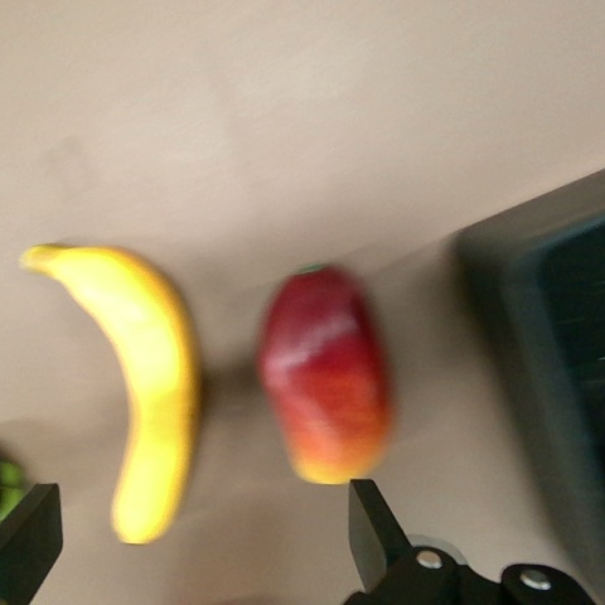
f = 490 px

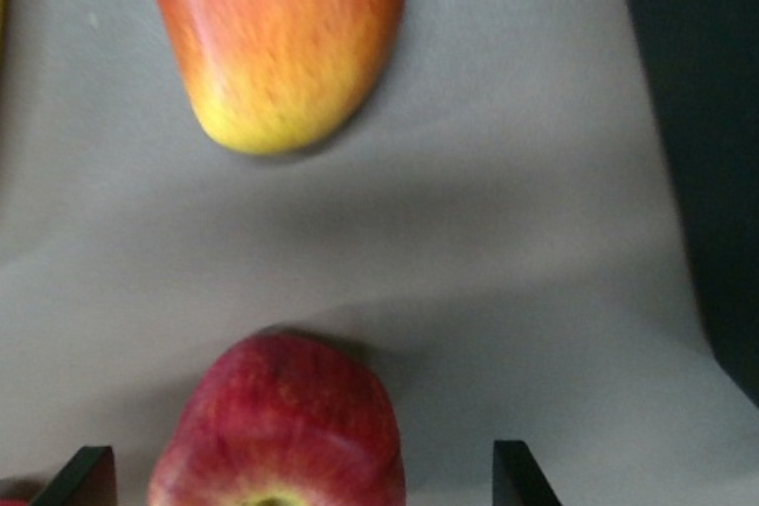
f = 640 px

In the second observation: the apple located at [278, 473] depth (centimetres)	15
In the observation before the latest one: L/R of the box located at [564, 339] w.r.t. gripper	right
